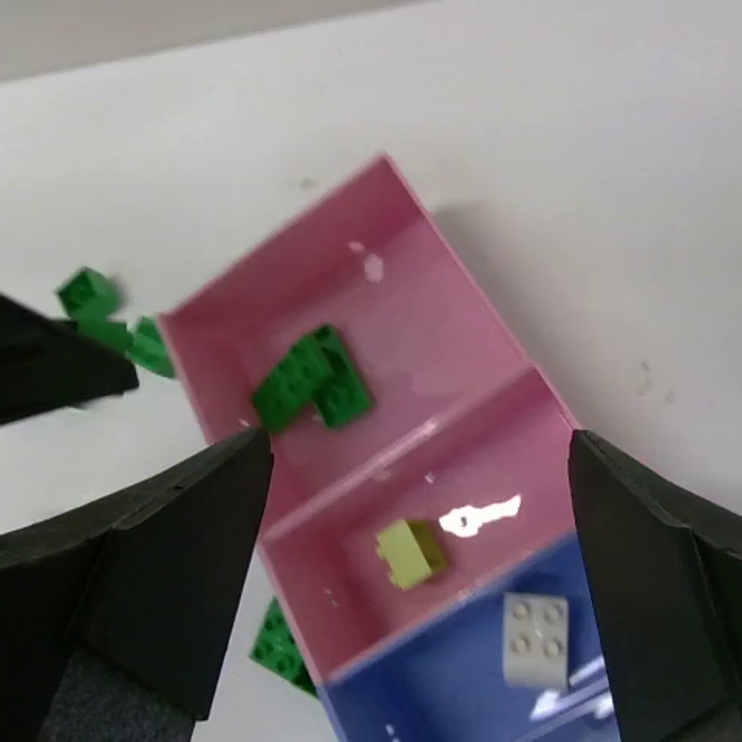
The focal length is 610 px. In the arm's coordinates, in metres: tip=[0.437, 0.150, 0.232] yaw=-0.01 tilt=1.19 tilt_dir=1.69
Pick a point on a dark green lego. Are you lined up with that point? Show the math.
Dark green lego: at (88, 297)
Spot straight below the gripper: (544, 507)
Offset right in the image ~ -0.322 m
Offset up in the image ~ 0.154 m
Image right, in the arm's axes = (cos(yaw), sin(yaw)) = (cos(-0.01), sin(-0.01)) = (1.000, -0.010)
Image up, in the arm's axes = (-sin(yaw), cos(yaw)) = (0.010, 1.000)
Move = offset right * image right + offset up * image up = -0.322 * (1.000, -0.010) + 0.154 * (0.010, 1.000) = (-0.320, 0.157) m
Goal = tip + move = (0.437, 0.150) + (-0.320, 0.157) = (0.117, 0.307) m
Distance to move = sqrt((-0.320)**2 + 0.157**2) = 0.356 m
Lined up (within 0.02 m)? 0.356 >= 0.02, so no
